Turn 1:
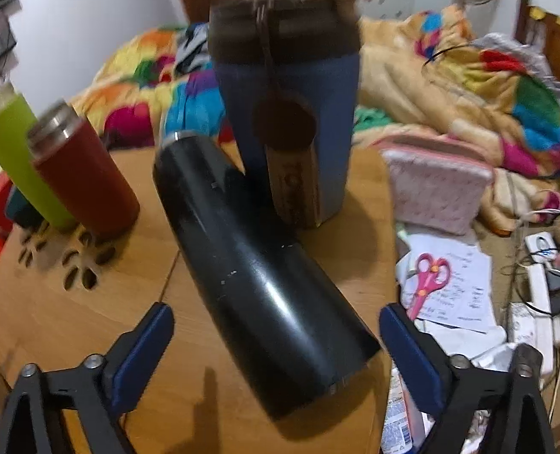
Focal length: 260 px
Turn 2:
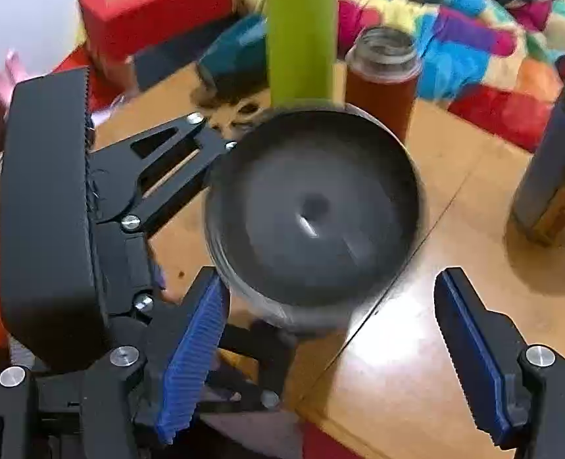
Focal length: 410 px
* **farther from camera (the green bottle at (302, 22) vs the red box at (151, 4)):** the red box
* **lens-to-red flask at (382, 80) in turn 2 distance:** 11 inches
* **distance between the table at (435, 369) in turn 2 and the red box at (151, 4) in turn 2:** 26 inches
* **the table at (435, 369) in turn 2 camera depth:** 10 inches
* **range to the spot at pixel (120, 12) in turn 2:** 22 inches
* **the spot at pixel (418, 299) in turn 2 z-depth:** 12 inches
